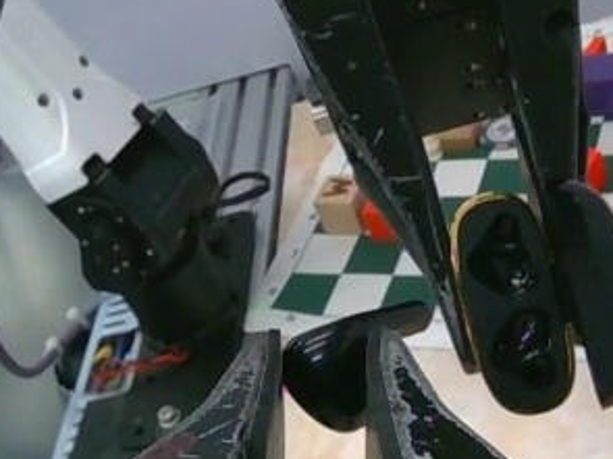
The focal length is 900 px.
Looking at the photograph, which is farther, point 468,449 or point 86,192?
point 86,192

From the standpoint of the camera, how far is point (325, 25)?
8.17 inches

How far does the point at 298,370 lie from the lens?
5.69 inches

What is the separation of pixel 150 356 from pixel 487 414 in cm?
22.8

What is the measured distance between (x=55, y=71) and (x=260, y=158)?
261 mm

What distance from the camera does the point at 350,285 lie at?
584 mm

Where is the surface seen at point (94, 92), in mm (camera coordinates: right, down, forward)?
(-116, -75, 502)

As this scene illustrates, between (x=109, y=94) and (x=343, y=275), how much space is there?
19.1 centimetres

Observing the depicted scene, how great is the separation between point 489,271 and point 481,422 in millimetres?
283

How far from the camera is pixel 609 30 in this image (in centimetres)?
69.5

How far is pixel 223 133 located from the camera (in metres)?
0.78

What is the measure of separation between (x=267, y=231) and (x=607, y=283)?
0.47m

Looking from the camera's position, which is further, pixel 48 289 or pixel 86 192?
pixel 48 289

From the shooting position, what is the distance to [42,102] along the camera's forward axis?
1.595ft

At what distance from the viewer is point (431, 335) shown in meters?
0.53

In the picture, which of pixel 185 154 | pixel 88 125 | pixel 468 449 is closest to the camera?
pixel 468 449

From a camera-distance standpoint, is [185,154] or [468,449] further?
[185,154]

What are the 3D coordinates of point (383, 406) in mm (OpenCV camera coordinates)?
(9, 21, 107)

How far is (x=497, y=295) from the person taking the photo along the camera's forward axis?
0.21 metres

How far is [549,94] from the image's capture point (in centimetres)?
21.1

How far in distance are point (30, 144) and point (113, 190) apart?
5.0 cm

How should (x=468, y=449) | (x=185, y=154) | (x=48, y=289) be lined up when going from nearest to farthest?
(x=468, y=449) → (x=185, y=154) → (x=48, y=289)

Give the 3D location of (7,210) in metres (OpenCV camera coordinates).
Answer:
(-0.264, -0.017, 0.811)
